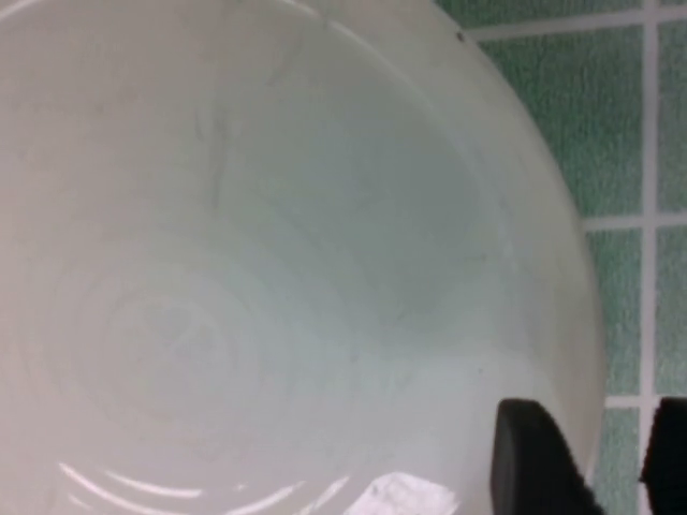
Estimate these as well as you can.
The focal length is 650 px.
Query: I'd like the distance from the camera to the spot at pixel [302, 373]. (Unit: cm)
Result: The distance from the camera to the spot at pixel [302, 373] is 18 centimeters.
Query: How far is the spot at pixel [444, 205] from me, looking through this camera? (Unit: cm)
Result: Relative to the camera, the spot at pixel [444, 205] sits at a depth of 16 centimeters.
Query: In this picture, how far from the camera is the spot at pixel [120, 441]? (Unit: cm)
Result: The distance from the camera to the spot at pixel [120, 441] is 19 centimeters.
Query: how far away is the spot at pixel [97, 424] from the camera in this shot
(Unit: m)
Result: The estimated depth of the spot at pixel [97, 424] from the camera is 0.19 meters.
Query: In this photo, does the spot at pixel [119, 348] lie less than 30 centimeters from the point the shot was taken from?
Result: Yes.
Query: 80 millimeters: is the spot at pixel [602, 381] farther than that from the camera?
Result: Yes.
